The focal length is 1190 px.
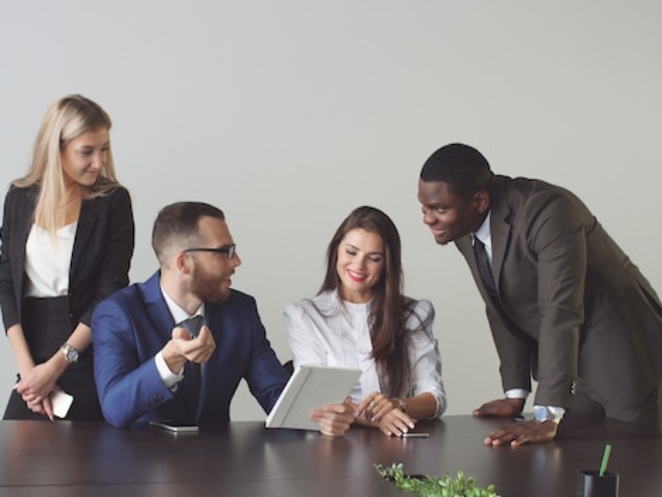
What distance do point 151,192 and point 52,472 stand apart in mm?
2742

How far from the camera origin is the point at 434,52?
5.72 metres

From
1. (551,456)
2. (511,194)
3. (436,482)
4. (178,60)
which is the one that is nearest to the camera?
(436,482)

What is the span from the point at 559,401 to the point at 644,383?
0.53 m

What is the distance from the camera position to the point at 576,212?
3510 millimetres

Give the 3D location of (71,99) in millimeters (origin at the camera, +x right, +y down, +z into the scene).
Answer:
(-825, -473, 3773)

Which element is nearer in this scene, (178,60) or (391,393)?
(391,393)

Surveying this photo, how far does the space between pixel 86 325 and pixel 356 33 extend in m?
2.38

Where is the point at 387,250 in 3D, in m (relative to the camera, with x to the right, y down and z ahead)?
(0.19, 0.01, 3.95)

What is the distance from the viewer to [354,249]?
12.9ft

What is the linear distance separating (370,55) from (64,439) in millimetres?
3094

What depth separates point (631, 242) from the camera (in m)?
6.18

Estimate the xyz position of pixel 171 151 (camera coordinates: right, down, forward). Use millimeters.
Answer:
(-694, -421, 5172)

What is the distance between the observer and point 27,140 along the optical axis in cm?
499

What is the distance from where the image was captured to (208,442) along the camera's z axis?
9.87 feet

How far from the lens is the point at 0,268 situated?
3.87 meters

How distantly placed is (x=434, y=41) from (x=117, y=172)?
5.49ft

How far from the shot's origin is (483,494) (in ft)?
7.31

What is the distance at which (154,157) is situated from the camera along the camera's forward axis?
515 cm

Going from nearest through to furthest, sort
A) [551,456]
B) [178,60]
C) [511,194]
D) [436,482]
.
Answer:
[436,482] < [551,456] < [511,194] < [178,60]

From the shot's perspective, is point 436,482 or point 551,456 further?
point 551,456

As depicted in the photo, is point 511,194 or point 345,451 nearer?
point 345,451

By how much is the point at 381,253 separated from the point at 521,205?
598mm
